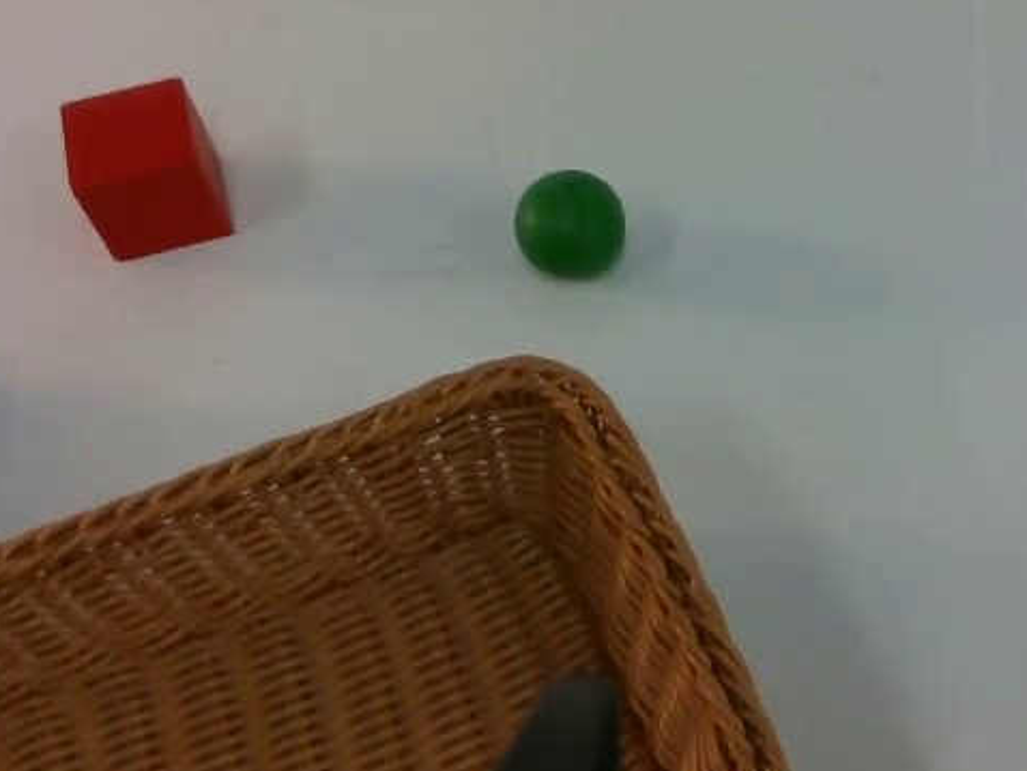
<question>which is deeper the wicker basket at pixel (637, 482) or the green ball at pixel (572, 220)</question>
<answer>The green ball</answer>
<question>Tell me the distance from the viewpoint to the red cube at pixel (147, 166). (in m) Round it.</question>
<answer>Around 0.52 m</answer>
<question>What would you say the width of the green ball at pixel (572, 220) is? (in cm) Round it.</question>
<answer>Around 4 cm</answer>
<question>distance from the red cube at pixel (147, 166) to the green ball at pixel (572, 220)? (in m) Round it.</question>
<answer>Around 0.17 m</answer>
